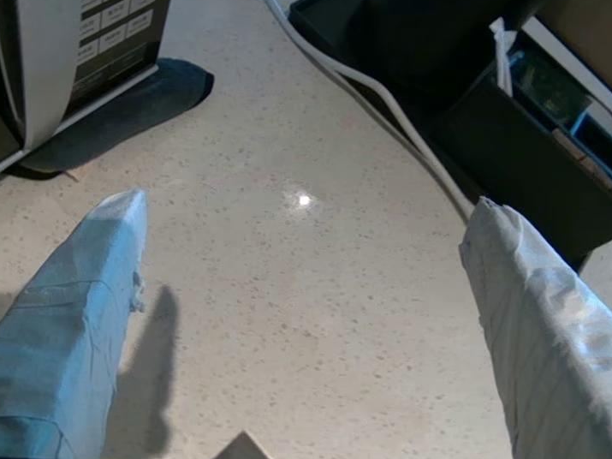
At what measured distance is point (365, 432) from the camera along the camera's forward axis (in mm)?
370

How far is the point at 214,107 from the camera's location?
43.4 cm

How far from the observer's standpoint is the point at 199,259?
0.375 metres

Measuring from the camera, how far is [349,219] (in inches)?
17.23

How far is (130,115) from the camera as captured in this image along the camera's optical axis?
1.260 ft

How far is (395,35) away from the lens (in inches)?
18.53

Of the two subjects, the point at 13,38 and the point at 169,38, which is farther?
the point at 169,38

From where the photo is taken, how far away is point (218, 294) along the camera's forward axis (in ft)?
1.213

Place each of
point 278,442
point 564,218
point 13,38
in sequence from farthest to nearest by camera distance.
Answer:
point 564,218, point 278,442, point 13,38

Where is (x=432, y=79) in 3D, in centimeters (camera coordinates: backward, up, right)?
(-48.8, 12.9, 10.7)

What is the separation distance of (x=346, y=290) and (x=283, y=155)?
11.7 centimetres

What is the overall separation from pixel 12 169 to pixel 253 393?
219 mm

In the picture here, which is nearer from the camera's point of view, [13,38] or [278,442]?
[13,38]

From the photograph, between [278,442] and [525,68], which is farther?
[525,68]

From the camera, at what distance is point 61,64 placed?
25.6 cm

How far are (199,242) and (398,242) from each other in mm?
160

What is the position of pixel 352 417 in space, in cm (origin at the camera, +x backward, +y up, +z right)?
(-37.0, -12.6, 3.0)

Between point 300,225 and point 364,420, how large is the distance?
0.478 feet

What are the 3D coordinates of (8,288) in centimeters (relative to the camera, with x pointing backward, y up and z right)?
(-32.2, -3.6, -18.3)

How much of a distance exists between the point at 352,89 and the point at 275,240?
0.563ft

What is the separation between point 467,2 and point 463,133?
9.9 cm

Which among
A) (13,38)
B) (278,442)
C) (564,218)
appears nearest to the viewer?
(13,38)

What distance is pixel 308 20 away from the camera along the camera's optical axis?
498 millimetres
